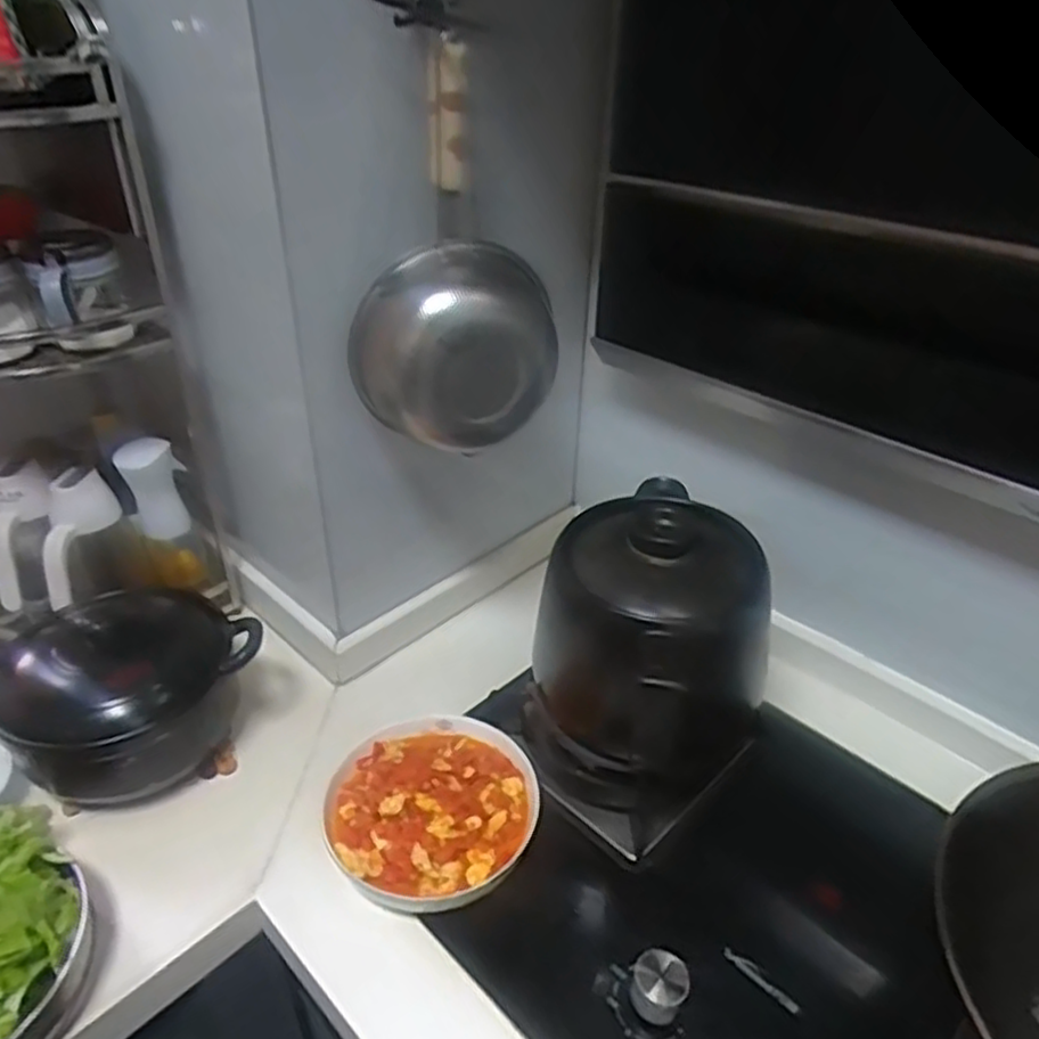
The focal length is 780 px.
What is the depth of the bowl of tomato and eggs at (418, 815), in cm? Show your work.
Opposite edges: (323, 815), (539, 815)
Physical size ≈ 19.5 cm
Size in pixels = 539 − 323 = 216 px
Depth = focal length × physical size ÷ size in pixels = 780 × 19.5 ÷ 216 = 70.4 cm
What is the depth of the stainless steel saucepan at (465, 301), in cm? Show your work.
Opposite edges: (463, 42), (359, 397)
Physical size ≈ 31.2 cm
Size in pixels = √((463 − 359)² + (397 − 42)²) = 370 px
Depth = focal length × physical size ÷ size in pixels = 780 × 31.2 ÷ 370 = 65.8 cm
